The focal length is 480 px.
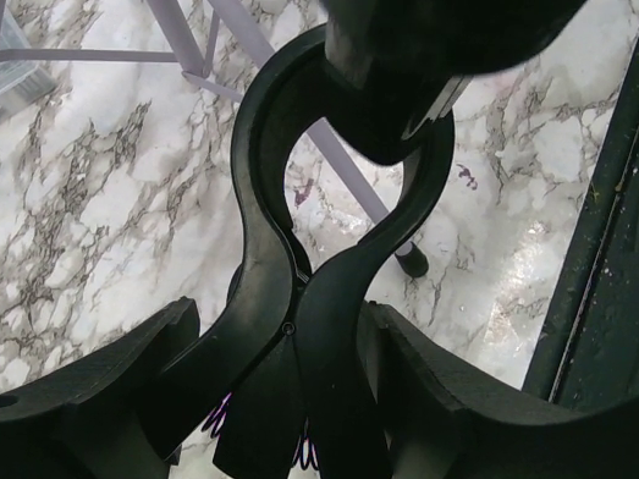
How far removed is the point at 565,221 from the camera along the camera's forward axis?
0.378m

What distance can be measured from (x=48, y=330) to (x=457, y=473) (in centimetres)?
39.4

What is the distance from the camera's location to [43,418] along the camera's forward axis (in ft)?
0.198

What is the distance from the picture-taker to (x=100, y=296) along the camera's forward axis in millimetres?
383

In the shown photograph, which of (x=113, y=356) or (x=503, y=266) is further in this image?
(x=503, y=266)

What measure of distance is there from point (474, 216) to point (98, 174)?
32.2cm

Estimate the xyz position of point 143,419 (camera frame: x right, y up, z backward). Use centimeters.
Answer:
(-3.7, -3.7, -9.7)

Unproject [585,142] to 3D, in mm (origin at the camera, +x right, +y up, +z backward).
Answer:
(217, 79, -397)

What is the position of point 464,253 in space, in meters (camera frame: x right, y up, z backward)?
(0.113, -0.011, -0.376)

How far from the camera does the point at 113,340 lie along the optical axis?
0.371 m

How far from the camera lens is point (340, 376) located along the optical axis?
116mm

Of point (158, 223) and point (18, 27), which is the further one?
point (18, 27)

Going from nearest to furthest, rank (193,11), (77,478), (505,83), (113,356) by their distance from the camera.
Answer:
(77,478) → (113,356) → (505,83) → (193,11)

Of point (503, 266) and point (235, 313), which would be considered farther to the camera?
point (503, 266)

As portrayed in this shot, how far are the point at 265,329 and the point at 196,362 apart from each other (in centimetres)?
1.9

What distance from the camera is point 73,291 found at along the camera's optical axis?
1.263ft

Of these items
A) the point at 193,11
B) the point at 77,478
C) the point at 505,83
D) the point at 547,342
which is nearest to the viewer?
the point at 77,478

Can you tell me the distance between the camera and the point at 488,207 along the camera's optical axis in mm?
386

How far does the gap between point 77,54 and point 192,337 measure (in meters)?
0.301

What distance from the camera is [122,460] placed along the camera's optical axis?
0.279 ft

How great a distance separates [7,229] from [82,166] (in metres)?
0.083

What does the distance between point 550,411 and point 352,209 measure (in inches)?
12.78

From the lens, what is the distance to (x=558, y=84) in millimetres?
414
